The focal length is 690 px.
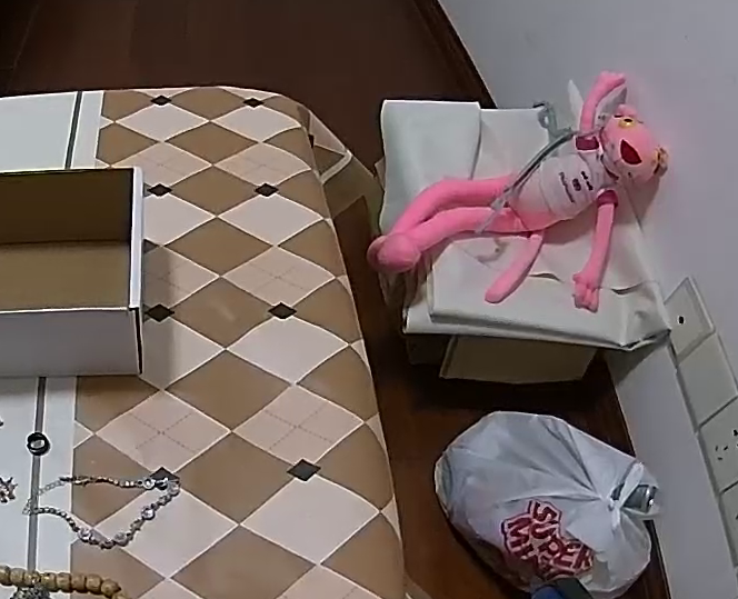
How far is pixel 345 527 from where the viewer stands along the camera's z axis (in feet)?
1.206

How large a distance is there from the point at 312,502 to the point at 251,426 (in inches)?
2.44

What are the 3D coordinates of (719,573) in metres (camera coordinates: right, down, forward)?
(0.440, 0.307, 0.705)

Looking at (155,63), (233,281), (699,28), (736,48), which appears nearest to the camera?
(233,281)

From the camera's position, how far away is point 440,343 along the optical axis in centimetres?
90.7

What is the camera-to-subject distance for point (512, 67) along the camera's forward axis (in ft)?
4.149

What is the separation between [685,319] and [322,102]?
0.848 metres

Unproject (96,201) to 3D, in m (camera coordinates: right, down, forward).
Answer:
(-0.181, -0.070, 0.435)

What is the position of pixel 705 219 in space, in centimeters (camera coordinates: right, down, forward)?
(42.1, -10.8, 77.7)

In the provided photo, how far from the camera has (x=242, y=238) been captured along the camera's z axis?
0.495 m

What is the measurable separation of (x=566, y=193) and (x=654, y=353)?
0.795ft

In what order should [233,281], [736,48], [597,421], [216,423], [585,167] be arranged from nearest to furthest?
[216,423], [233,281], [736,48], [585,167], [597,421]

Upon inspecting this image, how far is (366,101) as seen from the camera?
55.33 inches

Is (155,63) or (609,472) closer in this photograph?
(609,472)

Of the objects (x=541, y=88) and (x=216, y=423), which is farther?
(x=541, y=88)

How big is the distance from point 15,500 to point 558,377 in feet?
2.499

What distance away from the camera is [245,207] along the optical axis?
1.689 ft

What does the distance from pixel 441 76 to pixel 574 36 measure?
0.534 metres

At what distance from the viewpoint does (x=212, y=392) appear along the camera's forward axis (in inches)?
16.19

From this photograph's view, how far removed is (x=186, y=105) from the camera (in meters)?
0.580

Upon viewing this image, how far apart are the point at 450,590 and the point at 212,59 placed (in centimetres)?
114.1

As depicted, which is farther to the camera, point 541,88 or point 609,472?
point 541,88

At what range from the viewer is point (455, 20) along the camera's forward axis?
1.519 m
